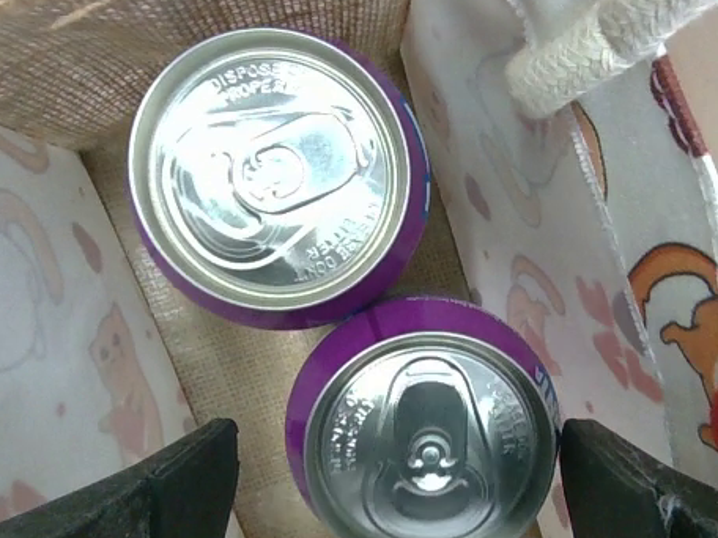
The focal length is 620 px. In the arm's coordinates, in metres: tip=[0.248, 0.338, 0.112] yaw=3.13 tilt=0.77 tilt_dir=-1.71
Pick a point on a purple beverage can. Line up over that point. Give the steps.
Purple beverage can: pixel (279, 162)
Going straight down, the gripper lands at: (399, 429)
Gap right in the image ≈ -0.025 m
Gap up in the image ≈ 0.058 m
Image right, in the arm's axes = (cos(yaw), sin(yaw)) = (cos(3.13), sin(3.13)) = (-1.000, 0.012)
Image up, in the arm's axes = (-sin(yaw), cos(yaw)) = (-0.012, -1.000)
Move = gap right · image right + gap up · image up = -0.025 · (-1.000, 0.012) + 0.058 · (-0.012, -1.000) = (0.024, -0.058) m
Target = tip + move = (0.248, 0.338) + (0.024, -0.058) = (0.272, 0.280) m
Distance to move = √(0.024² + (-0.058)²) = 0.063 m
Lined up already (within 0.02 m)? 0.063 ≥ 0.02, so no
